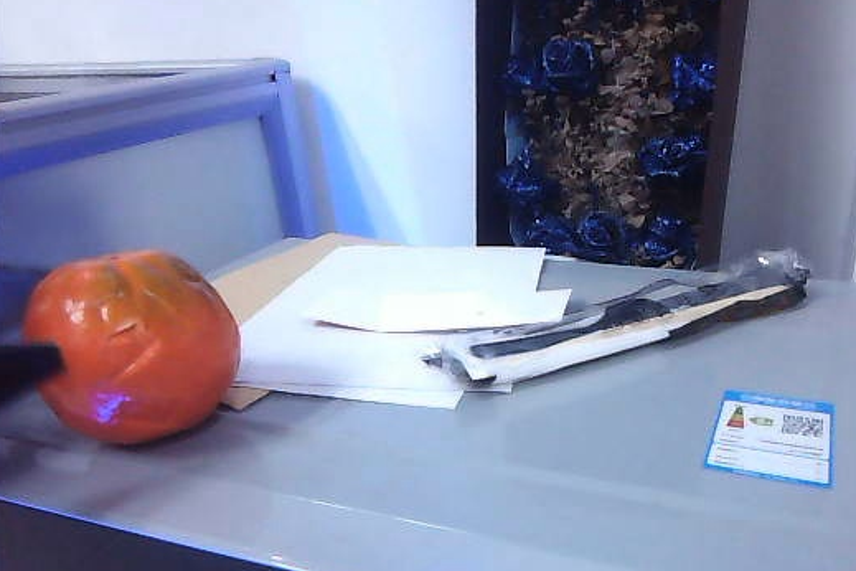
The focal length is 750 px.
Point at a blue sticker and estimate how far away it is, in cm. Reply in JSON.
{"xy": [771, 438], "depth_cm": 29.6}
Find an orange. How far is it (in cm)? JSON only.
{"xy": [134, 344], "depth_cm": 27.3}
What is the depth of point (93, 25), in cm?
92.5
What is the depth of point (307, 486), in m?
0.277
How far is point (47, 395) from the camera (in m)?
0.281
